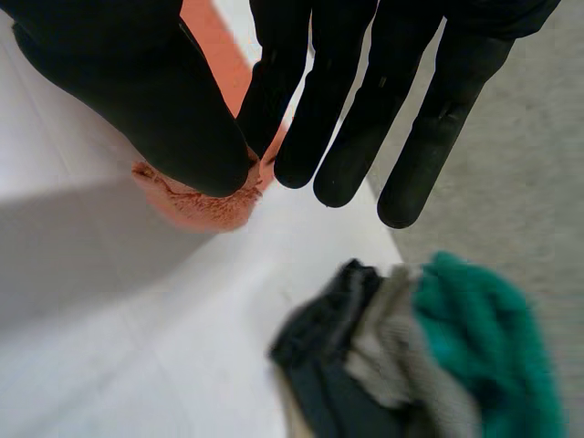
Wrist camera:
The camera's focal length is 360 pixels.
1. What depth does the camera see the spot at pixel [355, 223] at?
Around 58.5 cm
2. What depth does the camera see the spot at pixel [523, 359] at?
Around 25.0 cm
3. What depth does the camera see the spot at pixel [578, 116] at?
Around 52.5 cm
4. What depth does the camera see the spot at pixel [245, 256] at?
Around 34.8 cm
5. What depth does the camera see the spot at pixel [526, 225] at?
Around 59.4 cm
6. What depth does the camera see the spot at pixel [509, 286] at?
Around 25.6 cm
